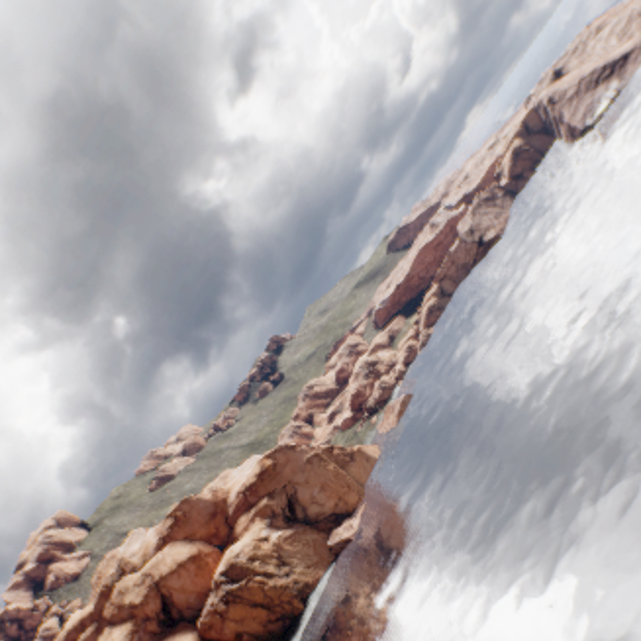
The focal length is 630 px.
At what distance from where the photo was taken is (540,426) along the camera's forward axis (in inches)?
2638

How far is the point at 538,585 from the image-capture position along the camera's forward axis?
4769 centimetres

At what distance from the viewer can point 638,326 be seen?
62.2 m

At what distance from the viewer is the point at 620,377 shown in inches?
2306

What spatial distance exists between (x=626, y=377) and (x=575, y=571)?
21015mm

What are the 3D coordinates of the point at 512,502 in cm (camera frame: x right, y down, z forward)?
(1989, 1901, 6091)

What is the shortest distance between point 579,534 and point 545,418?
823 inches

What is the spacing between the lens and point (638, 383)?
55.0 m

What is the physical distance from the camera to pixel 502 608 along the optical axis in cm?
4987

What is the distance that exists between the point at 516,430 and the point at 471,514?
11660 mm

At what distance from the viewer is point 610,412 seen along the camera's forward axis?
55.8m

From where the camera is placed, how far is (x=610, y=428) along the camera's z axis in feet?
177

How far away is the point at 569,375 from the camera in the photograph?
68.9 meters

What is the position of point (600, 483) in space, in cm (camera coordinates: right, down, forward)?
(2371, 1389, 4966)

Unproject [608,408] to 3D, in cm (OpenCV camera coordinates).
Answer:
(2716, 859, 5656)
